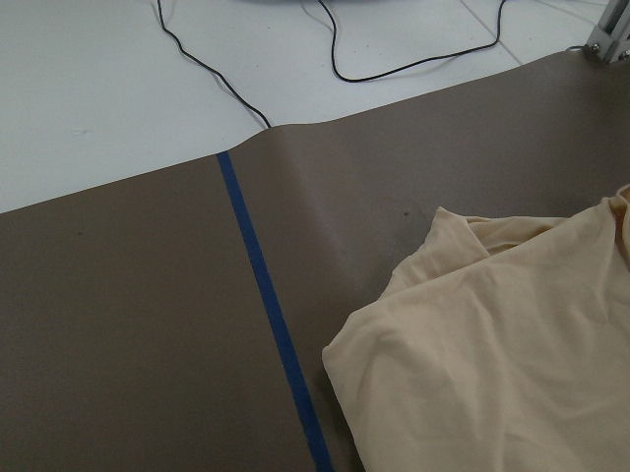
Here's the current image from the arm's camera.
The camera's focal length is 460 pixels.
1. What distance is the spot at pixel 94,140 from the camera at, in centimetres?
55.8 cm
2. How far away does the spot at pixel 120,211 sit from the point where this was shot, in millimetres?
368 mm
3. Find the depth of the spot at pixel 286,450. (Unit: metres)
0.269 m
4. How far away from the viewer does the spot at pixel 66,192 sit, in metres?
0.516 m
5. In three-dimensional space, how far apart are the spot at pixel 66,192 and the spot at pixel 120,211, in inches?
7.7 in
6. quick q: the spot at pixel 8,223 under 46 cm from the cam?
yes
